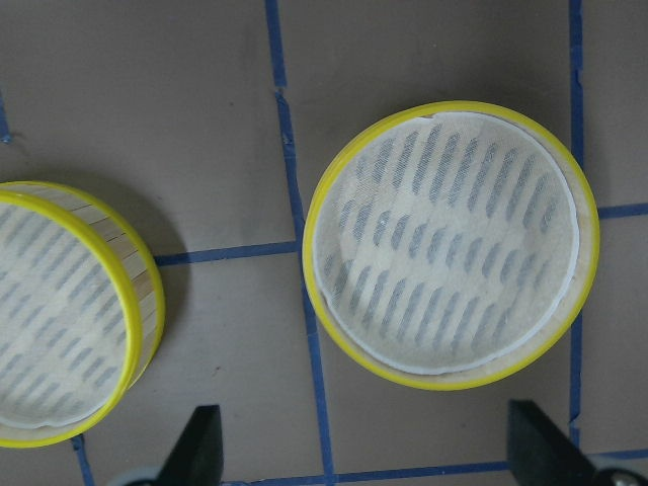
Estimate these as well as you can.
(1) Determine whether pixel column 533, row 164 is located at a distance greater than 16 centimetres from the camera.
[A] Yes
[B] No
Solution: A
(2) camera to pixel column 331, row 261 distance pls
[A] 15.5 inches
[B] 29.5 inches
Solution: A
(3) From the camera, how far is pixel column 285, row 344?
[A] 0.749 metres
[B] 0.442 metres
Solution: B
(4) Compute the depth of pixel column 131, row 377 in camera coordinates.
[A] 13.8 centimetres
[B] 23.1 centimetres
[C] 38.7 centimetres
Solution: C
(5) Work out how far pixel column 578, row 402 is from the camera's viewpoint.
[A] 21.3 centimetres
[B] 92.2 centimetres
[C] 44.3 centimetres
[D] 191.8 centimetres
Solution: C
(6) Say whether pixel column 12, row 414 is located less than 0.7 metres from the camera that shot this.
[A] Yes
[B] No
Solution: A
